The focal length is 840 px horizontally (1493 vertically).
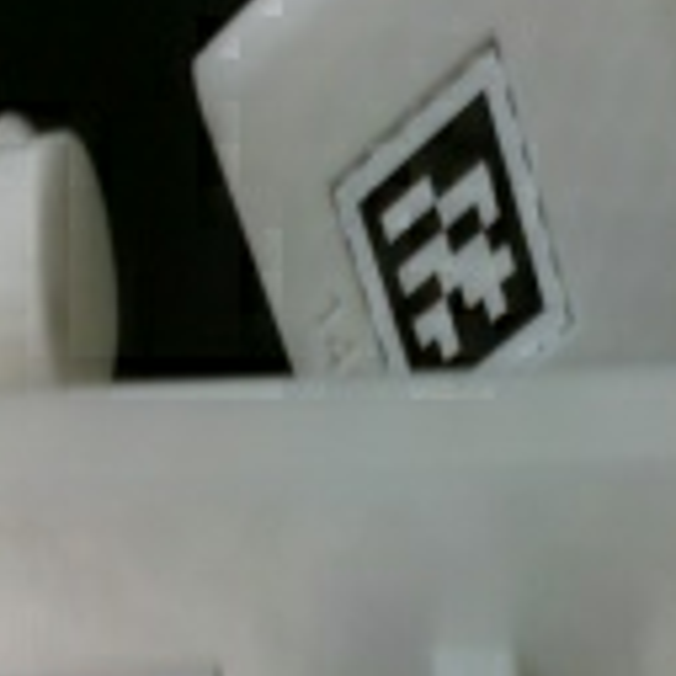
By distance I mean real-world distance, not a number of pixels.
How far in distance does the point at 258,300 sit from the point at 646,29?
64 millimetres

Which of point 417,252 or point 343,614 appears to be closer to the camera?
point 343,614

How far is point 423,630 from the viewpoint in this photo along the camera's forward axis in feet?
0.245

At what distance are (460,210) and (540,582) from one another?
49 mm

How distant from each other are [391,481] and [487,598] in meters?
0.011

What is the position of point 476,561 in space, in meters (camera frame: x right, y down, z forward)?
(0.012, 0.011, 0.073)

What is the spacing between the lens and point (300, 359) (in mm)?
123

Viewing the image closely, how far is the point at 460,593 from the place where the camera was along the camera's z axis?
0.074 meters

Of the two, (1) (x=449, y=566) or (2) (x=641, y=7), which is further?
(2) (x=641, y=7)

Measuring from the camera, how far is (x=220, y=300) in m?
0.138

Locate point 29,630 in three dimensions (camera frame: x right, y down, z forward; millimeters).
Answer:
(-27, 15, 77)

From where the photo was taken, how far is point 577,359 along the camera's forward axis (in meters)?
0.117

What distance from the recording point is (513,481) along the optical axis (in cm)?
7.1

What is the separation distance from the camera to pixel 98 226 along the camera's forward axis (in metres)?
0.120

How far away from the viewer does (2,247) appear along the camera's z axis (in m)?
0.105

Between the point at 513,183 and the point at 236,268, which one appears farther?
the point at 236,268

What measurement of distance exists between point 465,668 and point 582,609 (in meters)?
0.011

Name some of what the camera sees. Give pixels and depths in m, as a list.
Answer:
- round white knob [7,258]: 0.105 m
- white cabinet panel [401,604]: 0.074 m
- tilted white panel [481,178]: 0.115 m
